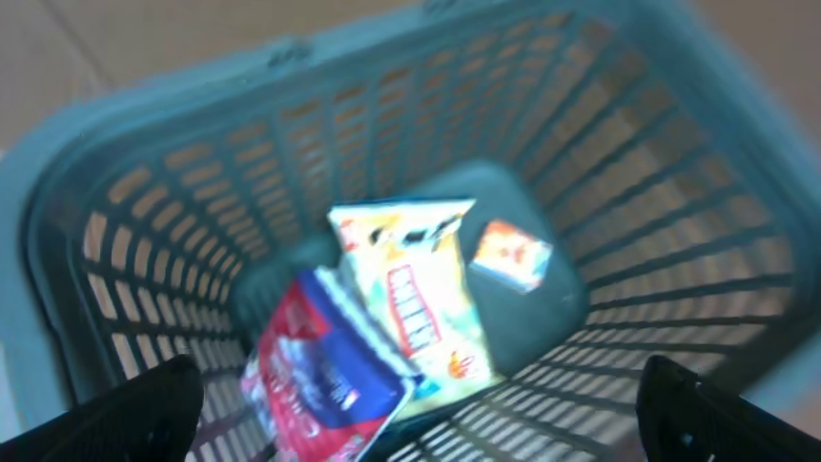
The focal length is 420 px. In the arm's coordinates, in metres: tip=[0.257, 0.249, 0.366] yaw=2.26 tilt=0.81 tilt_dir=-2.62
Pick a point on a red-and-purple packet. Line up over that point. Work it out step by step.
Red-and-purple packet: pixel (314, 372)
Where the gripper would land: (357, 377)
Gap right in the image ≈ -0.031 m
Gap up in the image ≈ 0.003 m
Image right, in the arm's axes = (cos(yaw), sin(yaw)) = (cos(2.26), sin(2.26)) = (-0.636, 0.772)
Image up, in the arm's axes = (-sin(yaw), cos(yaw)) = (-0.772, -0.636)
Move = gap right · image right + gap up · image up = -0.031 · (-0.636, 0.772) + 0.003 · (-0.772, -0.636) = (0.017, -0.026) m
Goal = tip + move = (0.257, 0.249) + (0.017, -0.026) = (0.274, 0.223) m
Distance to move = √(0.017² + (-0.026)²) = 0.031 m
Lined up to begin with (within 0.02 m)? 0.031 ≥ 0.02, so no
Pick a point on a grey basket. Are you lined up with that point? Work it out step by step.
Grey basket: pixel (117, 193)
Where the gripper would land: (357, 377)
Gap right in the image ≈ -0.144 m
Gap up in the image ≈ 0.098 m
Image right, in the arm's axes = (cos(yaw), sin(yaw)) = (cos(2.26), sin(2.26)) = (-0.636, 0.772)
Image up, in the arm's axes = (-sin(yaw), cos(yaw)) = (-0.772, -0.636)
Move = gap right · image right + gap up · image up = -0.144 · (-0.636, 0.772) + 0.098 · (-0.772, -0.636) = (0.016, -0.173) m
Goal = tip + move = (0.257, 0.249) + (0.016, -0.173) = (0.273, 0.076) m
Distance to move = √(0.016² + (-0.173)²) = 0.174 m
Lined up (within 0.02 m)? 0.174 ≥ 0.02, so no
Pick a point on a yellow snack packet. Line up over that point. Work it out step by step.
Yellow snack packet: pixel (411, 290)
Where the gripper would land: (357, 377)
Gap right in the image ≈ 0.052 m
Gap up in the image ≈ 0.080 m
Image right, in the arm's axes = (cos(yaw), sin(yaw)) = (cos(2.26), sin(2.26)) = (-0.636, 0.772)
Image up, in the arm's axes = (-sin(yaw), cos(yaw)) = (-0.772, -0.636)
Move = gap right · image right + gap up · image up = 0.052 · (-0.636, 0.772) + 0.080 · (-0.772, -0.636) = (-0.095, -0.011) m
Goal = tip + move = (0.257, 0.249) + (-0.095, -0.011) = (0.162, 0.238) m
Distance to move = √((-0.095)² + (-0.011)²) = 0.096 m
Lined up to begin with (within 0.02 m)? 0.096 ≥ 0.02, so no
